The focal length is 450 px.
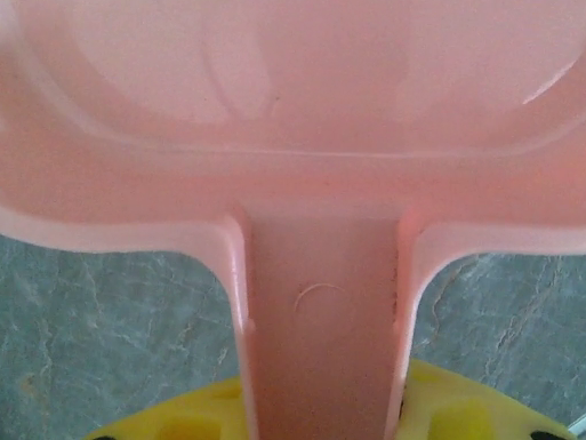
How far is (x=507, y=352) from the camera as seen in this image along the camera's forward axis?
0.785 feet

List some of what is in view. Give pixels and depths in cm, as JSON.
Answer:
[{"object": "pale pink plastic dustpan", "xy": [323, 112], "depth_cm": 8.4}]

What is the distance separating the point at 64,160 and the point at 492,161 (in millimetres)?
75

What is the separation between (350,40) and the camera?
0.08 m

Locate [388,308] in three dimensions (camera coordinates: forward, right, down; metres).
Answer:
(0.066, 0.014, 0.013)

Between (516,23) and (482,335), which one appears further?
(482,335)

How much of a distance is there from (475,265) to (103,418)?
0.876ft

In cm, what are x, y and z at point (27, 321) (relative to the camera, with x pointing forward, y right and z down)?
(30.1, -17.3, 6.6)

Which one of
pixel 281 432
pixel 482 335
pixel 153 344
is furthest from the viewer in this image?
pixel 153 344

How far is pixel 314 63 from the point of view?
0.08 m

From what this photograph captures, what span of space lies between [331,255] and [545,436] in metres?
0.04

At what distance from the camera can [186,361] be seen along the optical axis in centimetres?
28.6

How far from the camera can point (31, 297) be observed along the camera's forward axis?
0.29m

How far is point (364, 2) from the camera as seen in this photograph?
0.08m

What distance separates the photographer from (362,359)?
0.07 meters

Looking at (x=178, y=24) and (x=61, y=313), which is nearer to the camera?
(x=178, y=24)

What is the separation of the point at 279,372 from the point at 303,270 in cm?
1.7

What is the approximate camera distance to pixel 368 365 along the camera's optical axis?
69mm
